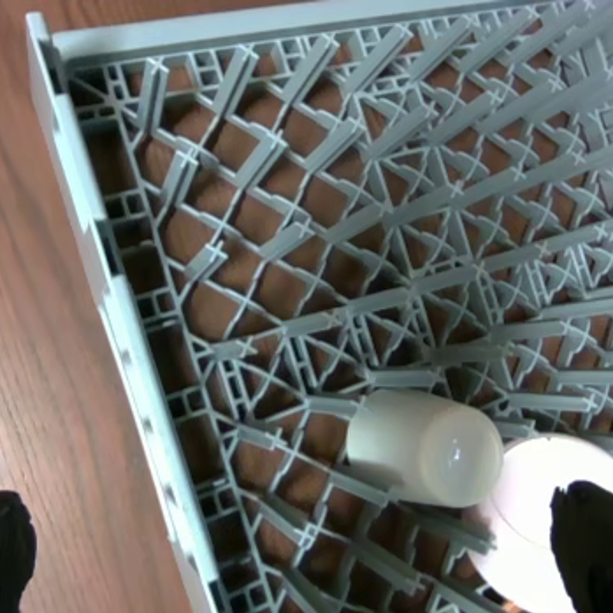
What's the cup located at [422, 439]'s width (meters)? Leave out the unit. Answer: 0.064
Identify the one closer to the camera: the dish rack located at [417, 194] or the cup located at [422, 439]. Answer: cup
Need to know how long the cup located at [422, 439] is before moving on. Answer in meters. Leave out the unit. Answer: 0.101
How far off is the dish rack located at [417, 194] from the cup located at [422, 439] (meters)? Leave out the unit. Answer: 0.205
